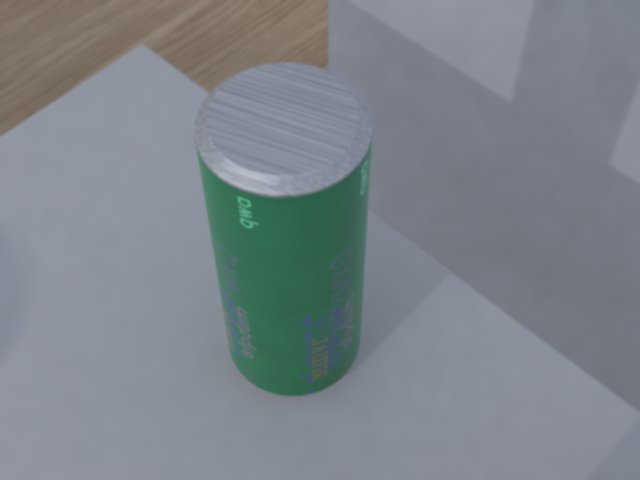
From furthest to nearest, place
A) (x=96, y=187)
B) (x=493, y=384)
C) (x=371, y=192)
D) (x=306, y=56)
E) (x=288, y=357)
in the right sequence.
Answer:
(x=306, y=56) → (x=371, y=192) → (x=96, y=187) → (x=493, y=384) → (x=288, y=357)

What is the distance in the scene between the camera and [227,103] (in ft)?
0.943

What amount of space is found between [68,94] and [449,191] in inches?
11.08

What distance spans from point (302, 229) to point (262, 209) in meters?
0.015

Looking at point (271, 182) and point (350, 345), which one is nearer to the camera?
point (271, 182)

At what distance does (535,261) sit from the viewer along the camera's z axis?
63.4cm

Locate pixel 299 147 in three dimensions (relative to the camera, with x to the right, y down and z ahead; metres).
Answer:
(-0.006, -0.027, 0.277)

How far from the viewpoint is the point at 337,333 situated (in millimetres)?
346

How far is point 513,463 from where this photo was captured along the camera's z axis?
36.2 cm

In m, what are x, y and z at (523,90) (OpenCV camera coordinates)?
(0.114, -0.084, 0.541)

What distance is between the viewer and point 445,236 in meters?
0.695

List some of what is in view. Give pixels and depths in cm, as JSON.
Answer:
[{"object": "can", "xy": [288, 221], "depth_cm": 28.2}]

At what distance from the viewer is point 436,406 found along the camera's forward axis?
37.6cm

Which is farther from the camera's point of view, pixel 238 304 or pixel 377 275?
pixel 377 275

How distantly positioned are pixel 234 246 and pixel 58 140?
0.190m

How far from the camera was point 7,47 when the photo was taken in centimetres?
173.7

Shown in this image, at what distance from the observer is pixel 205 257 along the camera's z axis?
0.418 m

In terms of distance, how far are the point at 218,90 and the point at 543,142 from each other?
0.310 metres
